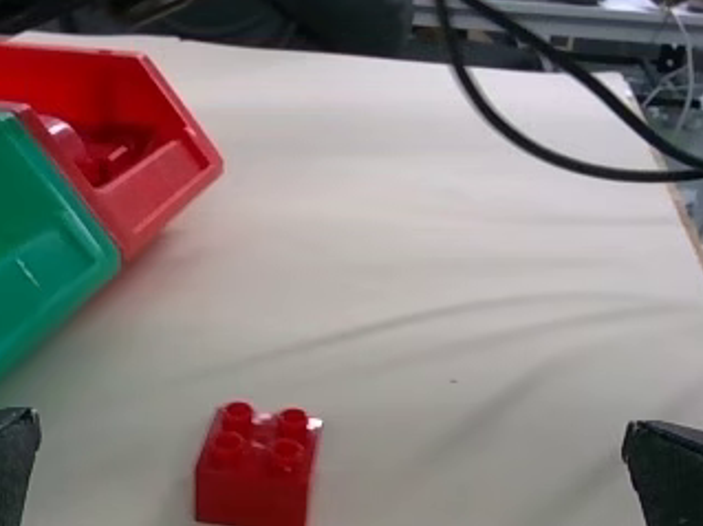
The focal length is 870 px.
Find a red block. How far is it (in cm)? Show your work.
Pixel: (254, 474)
Opposite edges: (199, 459), (310, 474)
Size in pixels = √((310 - 199)² + (474 - 459)²) = 112 px
Actual size ≈ 3.0 cm
Depth = focal length × actual size / size in pixels = 870 × 3.0 / 112 = 23.3 cm
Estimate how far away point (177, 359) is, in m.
0.31
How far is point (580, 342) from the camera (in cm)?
33.1
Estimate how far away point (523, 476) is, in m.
0.26
